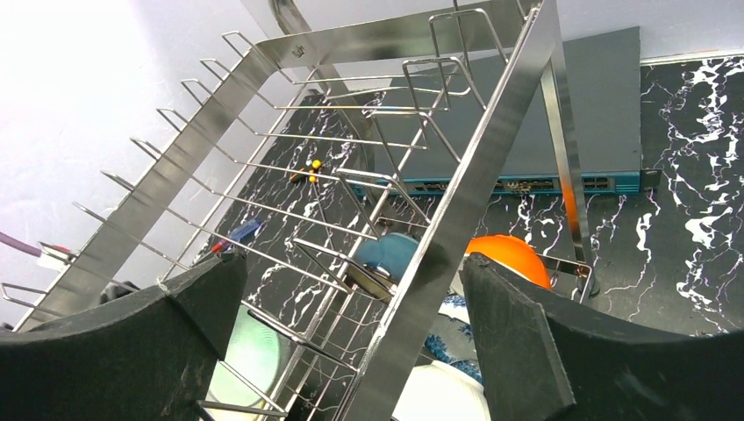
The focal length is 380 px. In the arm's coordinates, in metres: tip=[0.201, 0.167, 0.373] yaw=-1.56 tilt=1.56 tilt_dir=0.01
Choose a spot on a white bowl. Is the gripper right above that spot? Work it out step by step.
White bowl: at (442, 395)
Where the gripper would land: below the image
Gap right in the image: about -0.044 m
Gap up in the image: about 0.005 m
Image right, in the arm's axes = (cos(yaw), sin(yaw)) = (cos(-1.56), sin(-1.56)) = (0.011, -1.000)
Image up, in the arm's axes = (-sin(yaw), cos(yaw)) = (1.000, 0.011)
Move = gap right * image right + gap up * image up = -0.044 * (0.011, -1.000) + 0.005 * (1.000, 0.011) = (0.005, 0.044) m
Goal = tip + move = (0.201, 0.167) + (0.005, 0.044) = (0.206, 0.211) m
Distance to move = sqrt(0.005^2 + 0.044^2) = 0.044 m
Lined up (within 0.02 m)? 0.044 >= 0.02, so no
